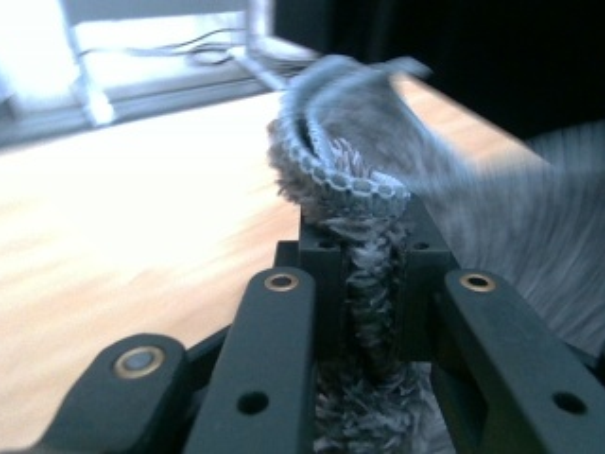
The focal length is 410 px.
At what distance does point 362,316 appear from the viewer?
0.093 meters

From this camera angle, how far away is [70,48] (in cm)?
164.7

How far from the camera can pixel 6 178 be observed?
1.276 feet

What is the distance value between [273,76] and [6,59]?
41.47 inches

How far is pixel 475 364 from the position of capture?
0.199ft

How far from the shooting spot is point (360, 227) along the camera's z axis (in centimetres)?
9.1

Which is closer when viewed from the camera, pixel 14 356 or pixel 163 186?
pixel 14 356

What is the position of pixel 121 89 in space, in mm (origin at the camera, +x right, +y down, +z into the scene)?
(-770, -588, 1810)

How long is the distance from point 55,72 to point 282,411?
1.973 m

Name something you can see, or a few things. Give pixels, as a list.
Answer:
- grey cloth (581, 235)

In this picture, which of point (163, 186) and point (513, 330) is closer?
point (513, 330)

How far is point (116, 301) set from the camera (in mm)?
302

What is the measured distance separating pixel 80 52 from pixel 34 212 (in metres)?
1.705

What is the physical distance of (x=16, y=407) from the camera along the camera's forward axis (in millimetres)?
246

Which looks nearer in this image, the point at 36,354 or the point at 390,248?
the point at 390,248

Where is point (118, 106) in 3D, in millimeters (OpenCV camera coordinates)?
(-748, -490, 1723)

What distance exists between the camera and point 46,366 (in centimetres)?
26.5

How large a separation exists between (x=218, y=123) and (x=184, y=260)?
211mm
